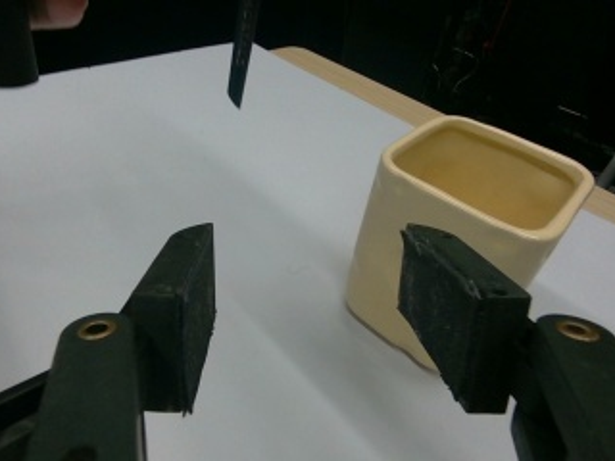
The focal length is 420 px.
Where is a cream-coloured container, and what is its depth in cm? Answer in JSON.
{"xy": [469, 181], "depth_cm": 23.9}
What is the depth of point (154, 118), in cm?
43.3
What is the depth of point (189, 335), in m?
0.07
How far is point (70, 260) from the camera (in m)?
0.28
